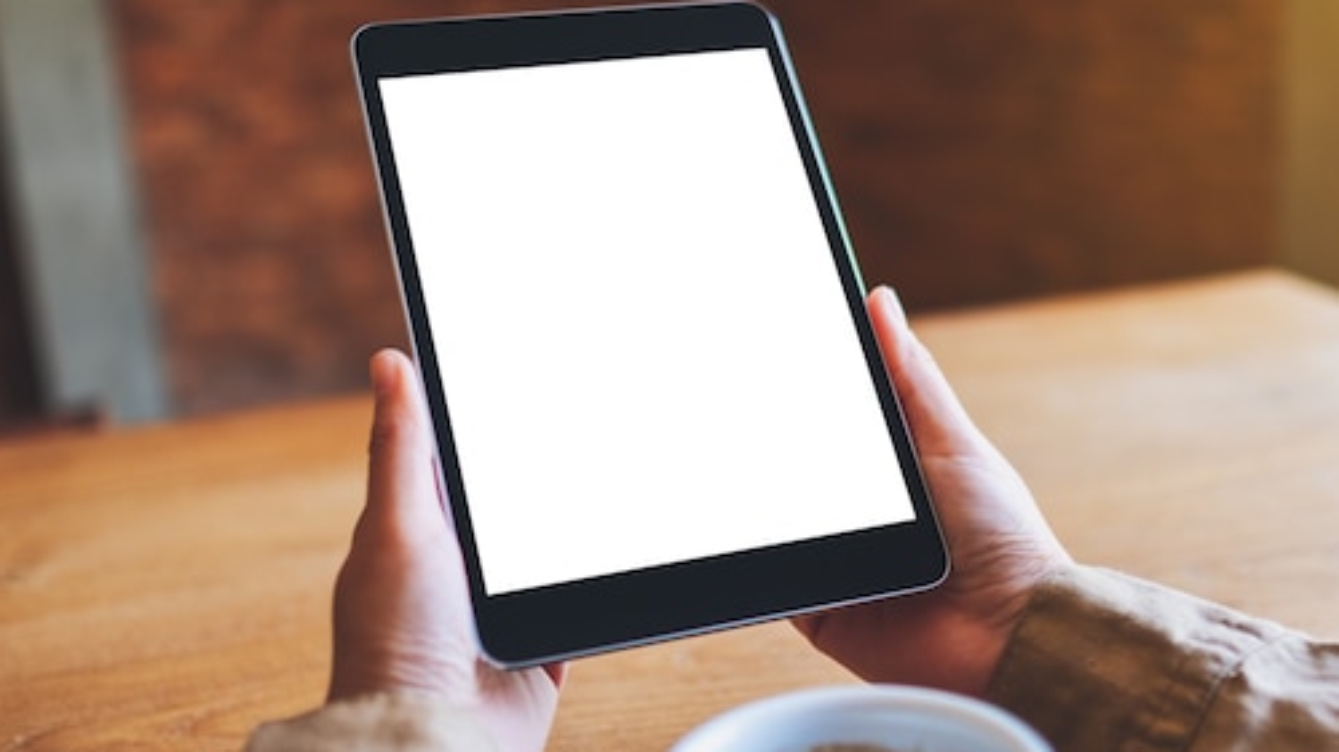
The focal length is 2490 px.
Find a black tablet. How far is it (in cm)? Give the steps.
Location: (638, 325)
Edges: (515, 20), (756, 619)
Apparent span = √((756 − 515)² + (619 − 20)²) = 646 px
True span ≈ 19.3 cm
Distance = focal length × true span ÷ apparent span = 2490 × 19.3 ÷ 646 = 74.4 cm
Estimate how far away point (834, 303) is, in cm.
76.8
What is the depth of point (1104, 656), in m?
0.667
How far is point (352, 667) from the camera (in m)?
0.653
